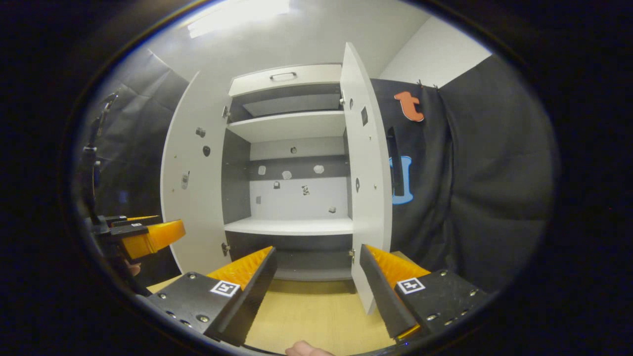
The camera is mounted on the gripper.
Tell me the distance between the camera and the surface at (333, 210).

Approx. 26.5 inches

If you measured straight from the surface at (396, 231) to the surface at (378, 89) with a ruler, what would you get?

Approx. 37.5 inches

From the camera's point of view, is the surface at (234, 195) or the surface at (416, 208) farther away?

The surface at (416, 208)

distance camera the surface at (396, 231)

Approx. 28.6 inches

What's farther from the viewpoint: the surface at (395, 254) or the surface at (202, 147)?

The surface at (395, 254)

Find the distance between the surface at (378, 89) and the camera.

Approx. 30.6 inches

